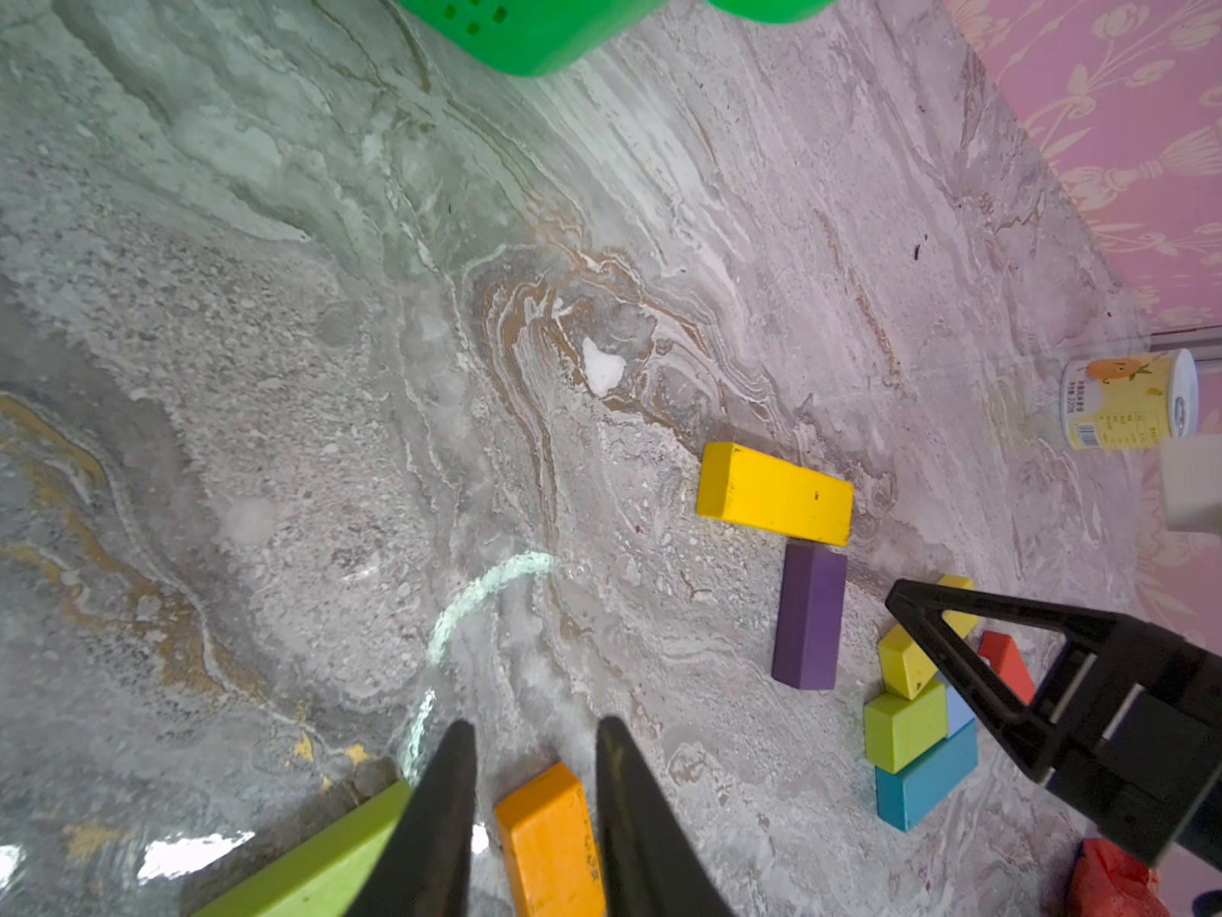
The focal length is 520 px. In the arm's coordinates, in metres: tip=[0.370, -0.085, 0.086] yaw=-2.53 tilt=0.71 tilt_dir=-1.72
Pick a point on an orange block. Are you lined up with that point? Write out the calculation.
Orange block: at (552, 842)
Where the gripper would land if it went straight down: (413, 632)
Gap right in the image ≈ 0.042 m
Gap up in the image ≈ -0.066 m
Image right, in the arm's axes = (cos(yaw), sin(yaw)) = (cos(-2.53), sin(-2.53)) = (-0.819, -0.574)
Image up, in the arm's axes = (-sin(yaw), cos(yaw)) = (0.574, -0.819)
Move = gap right × image right + gap up × image up = 0.042 × (-0.819, -0.574) + (-0.066) × (0.574, -0.819) = (-0.072, 0.030) m
Goal = tip + move = (0.370, -0.085) + (-0.072, 0.030) = (0.298, -0.055) m
Length of the move = √((-0.072)² + 0.030²) = 0.078 m
Lined up (within 0.02 m)? 0.078 ≥ 0.02, so no
